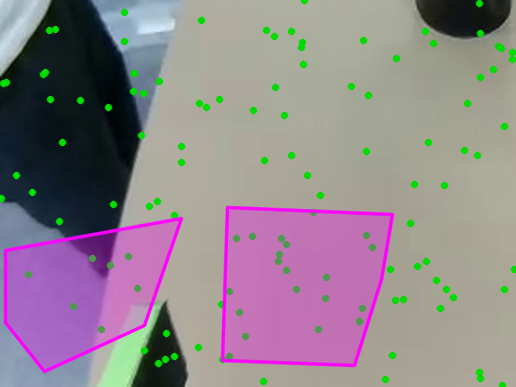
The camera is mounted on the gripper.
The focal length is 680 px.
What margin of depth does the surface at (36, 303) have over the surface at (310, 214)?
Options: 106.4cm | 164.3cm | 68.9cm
106.4cm
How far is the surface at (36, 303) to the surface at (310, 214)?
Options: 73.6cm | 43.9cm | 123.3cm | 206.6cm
123.3cm
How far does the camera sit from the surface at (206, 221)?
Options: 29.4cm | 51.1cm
51.1cm
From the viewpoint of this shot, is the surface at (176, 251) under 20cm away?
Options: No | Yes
No
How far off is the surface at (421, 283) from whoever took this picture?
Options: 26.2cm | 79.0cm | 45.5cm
45.5cm
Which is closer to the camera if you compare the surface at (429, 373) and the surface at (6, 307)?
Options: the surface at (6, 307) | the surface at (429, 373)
the surface at (429, 373)
